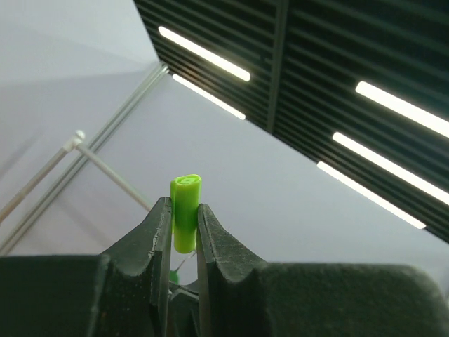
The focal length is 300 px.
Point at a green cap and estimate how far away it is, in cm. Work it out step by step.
Pixel: (185, 211)
Edges: (185, 175), (185, 253)
Size in the image = 253 - 175 = 78 px
Physical size: about 4.1 cm
Distance from the camera = focal length * physical size / size in the image = 300 * 4.1 / 78 = 15.8 cm
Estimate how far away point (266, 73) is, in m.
2.879
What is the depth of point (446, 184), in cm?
263.2
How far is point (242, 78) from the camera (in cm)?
316.7
